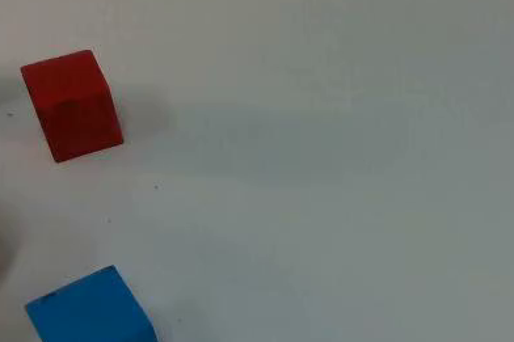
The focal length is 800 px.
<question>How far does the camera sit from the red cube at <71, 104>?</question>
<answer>21 inches</answer>
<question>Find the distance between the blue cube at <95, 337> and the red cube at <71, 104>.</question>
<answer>8 inches</answer>
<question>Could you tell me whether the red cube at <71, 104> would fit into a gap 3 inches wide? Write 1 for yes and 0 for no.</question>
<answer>1</answer>
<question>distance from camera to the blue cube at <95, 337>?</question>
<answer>16 inches</answer>
